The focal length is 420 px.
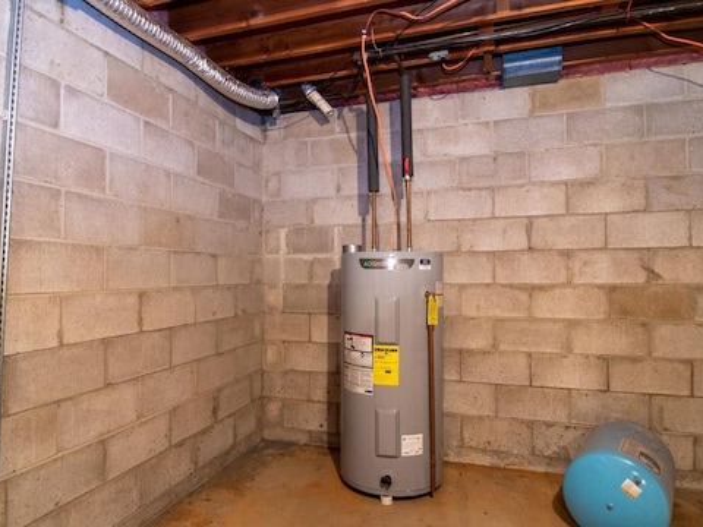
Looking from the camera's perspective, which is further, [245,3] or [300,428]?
[300,428]

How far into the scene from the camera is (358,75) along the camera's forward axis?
7.42ft

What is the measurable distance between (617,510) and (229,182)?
2319mm

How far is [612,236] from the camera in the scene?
7.05ft

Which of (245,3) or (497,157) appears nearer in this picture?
(245,3)

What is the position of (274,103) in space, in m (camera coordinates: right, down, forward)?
(-0.45, -0.94, 2.45)

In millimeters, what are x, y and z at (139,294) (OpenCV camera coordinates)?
(-883, 131, 1730)

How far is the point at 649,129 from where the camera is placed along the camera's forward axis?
2.13m

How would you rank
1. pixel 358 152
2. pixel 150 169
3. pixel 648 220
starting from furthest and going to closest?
pixel 358 152 → pixel 648 220 → pixel 150 169

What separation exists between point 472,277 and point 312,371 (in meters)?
1.10

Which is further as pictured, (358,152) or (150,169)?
(358,152)

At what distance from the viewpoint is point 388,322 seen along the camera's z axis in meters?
1.92

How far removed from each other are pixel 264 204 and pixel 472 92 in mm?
1393

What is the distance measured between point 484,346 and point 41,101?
2.20m

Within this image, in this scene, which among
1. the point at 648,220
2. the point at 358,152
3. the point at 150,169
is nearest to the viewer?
the point at 150,169

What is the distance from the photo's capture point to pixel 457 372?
234 centimetres

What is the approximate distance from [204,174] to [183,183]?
0.57 ft

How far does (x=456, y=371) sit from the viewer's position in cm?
234

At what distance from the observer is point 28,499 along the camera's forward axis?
4.28ft

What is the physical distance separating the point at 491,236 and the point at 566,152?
1.86 feet

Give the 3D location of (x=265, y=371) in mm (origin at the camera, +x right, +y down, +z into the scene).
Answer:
(-546, 682, 2653)

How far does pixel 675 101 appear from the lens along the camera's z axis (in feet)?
6.91

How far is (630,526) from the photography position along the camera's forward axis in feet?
5.33
